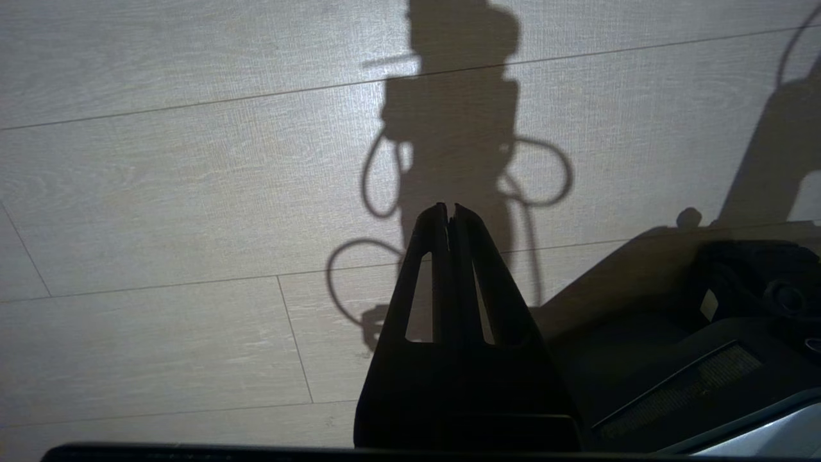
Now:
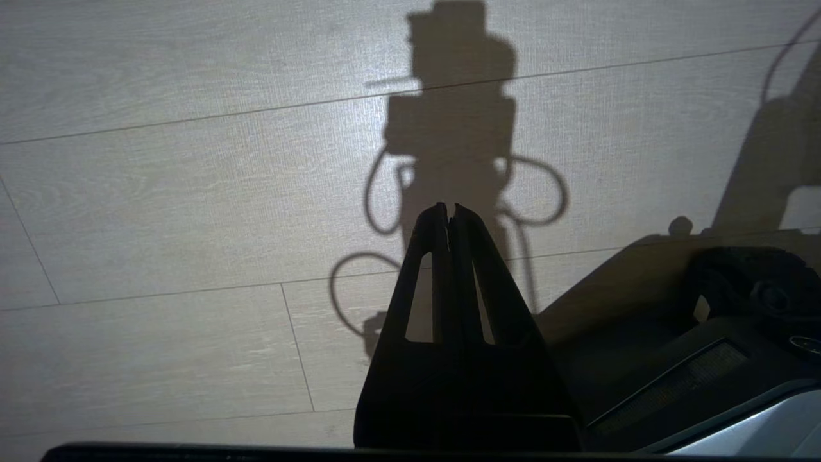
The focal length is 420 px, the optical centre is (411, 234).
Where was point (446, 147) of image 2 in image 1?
[447, 136]
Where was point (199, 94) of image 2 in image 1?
[188, 80]
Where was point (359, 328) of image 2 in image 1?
[357, 321]
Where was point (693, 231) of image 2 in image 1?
[701, 223]
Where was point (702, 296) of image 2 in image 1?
[709, 291]
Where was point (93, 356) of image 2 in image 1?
[87, 348]
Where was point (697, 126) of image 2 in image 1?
[710, 113]
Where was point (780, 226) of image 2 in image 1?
[790, 217]
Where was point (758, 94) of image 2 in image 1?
[775, 79]
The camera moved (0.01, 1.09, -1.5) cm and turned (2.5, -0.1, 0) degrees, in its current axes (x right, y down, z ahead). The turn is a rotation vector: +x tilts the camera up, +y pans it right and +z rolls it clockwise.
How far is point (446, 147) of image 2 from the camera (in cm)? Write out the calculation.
Same point in image 1: (447, 136)
Lens distortion: small
Without the rotation = (447, 136) rotated by (-2.5, 0.1, 0) degrees = (447, 155)
Disparity in y = 155 - 147 = 8 px, too small to triangulate
Depth ≈ 43.9 cm
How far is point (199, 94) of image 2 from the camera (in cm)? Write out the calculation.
Same point in image 1: (188, 80)
Lens distortion: small
Without the rotation = (188, 80) rotated by (-2.5, 0.1, 0) degrees = (192, 101)
Disparity in x = 192 - 199 = -7 px, too small to triangulate
Depth ≈ 42.6 cm
